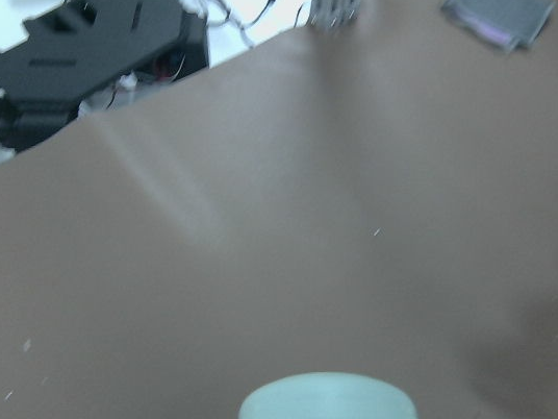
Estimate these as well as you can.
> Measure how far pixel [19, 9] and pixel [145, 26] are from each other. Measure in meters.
0.291
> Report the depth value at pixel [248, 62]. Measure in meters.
0.624
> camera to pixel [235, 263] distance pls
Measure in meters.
0.479
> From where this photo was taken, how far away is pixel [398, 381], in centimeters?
42.7
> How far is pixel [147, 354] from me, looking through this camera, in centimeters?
43.1
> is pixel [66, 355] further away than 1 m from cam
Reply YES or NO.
NO
